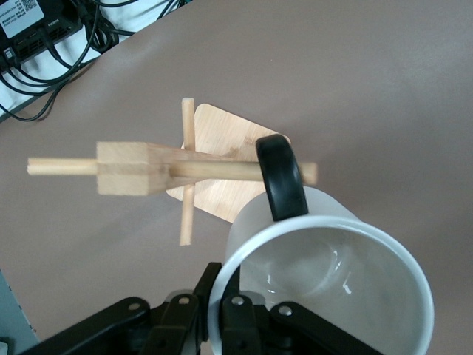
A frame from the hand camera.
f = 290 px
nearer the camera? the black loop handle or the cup It's the black loop handle.
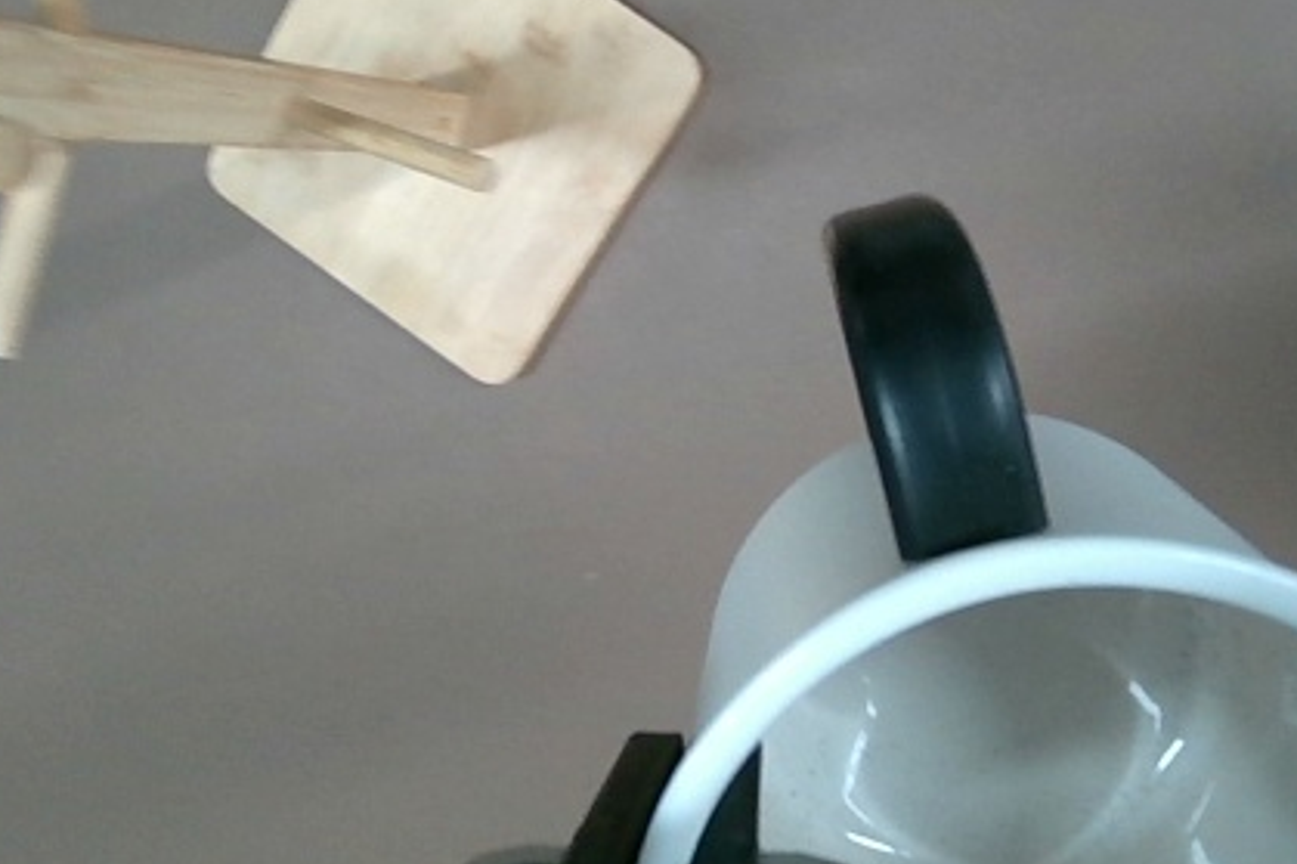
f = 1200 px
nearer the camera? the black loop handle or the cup It's the black loop handle.
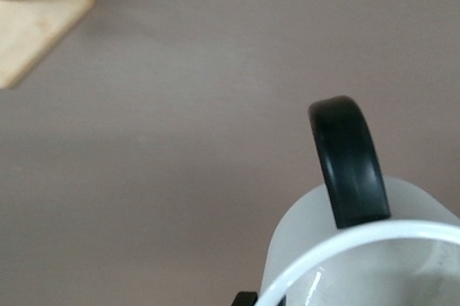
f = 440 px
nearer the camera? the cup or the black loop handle It's the black loop handle.
